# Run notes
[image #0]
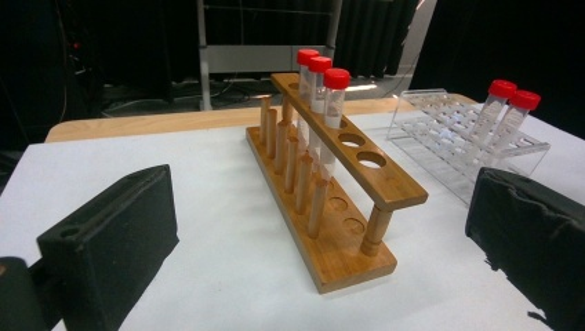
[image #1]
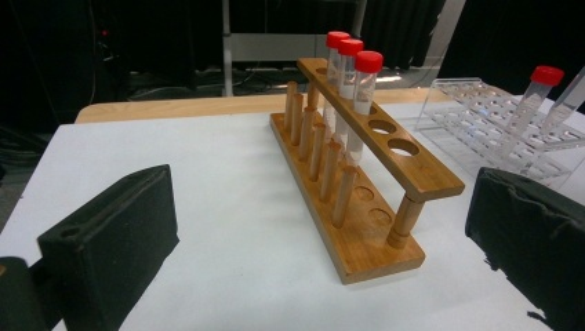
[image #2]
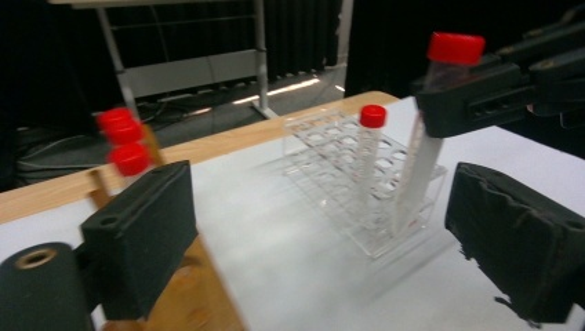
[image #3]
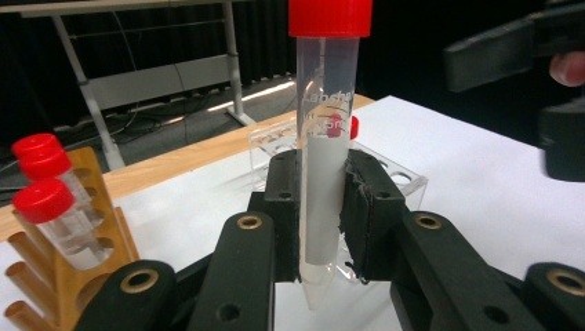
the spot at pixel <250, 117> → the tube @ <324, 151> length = 1.80 m
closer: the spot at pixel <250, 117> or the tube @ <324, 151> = the tube @ <324, 151>
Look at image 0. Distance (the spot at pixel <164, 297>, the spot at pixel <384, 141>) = 0.34 m
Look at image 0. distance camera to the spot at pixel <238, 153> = 0.37 m
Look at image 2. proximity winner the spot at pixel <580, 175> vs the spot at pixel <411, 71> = the spot at pixel <580, 175>
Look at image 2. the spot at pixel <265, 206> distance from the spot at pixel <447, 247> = 0.19 m
